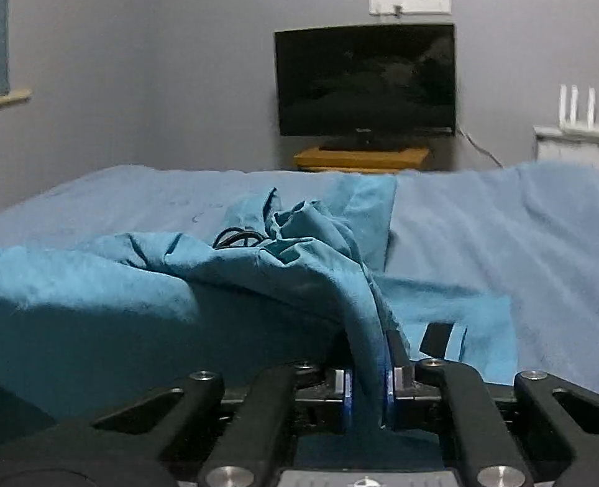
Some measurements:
> How far is the dark TV from me, looking through this camera in m? Leave out the unit. Not visible? Then just say 'not visible'.
1.91
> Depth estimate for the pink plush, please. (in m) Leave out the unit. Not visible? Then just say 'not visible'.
not visible
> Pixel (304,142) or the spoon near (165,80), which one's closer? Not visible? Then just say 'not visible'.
not visible
> Where along the depth axis is pixel (498,171), counting from the camera in m? Leave out the unit.
1.11
> Point to a blue blanket, then give the depth in m. Not visible? Then just say 'not visible'.
(578,265), 0.64 m
